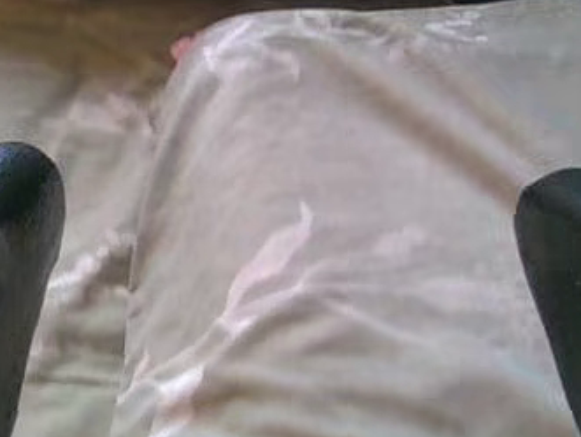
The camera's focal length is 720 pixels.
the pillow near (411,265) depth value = 34 centimetres
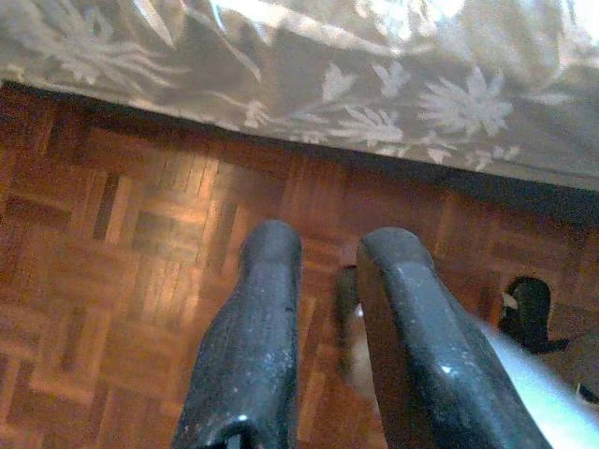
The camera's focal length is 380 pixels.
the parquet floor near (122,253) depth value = 71 centimetres
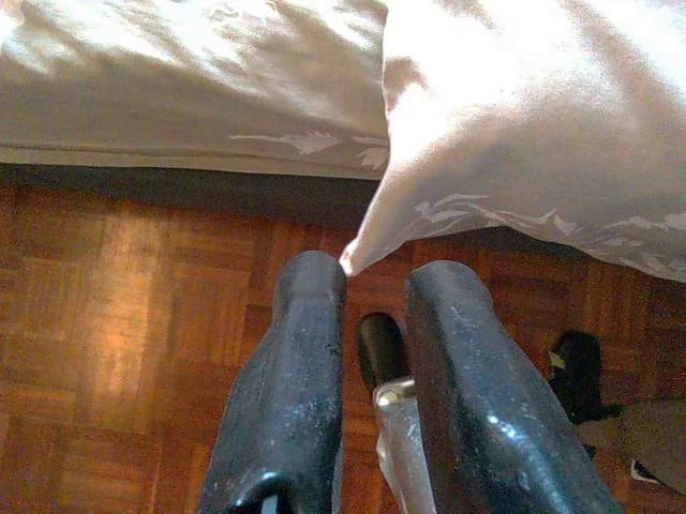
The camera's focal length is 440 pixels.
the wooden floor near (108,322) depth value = 70 centimetres
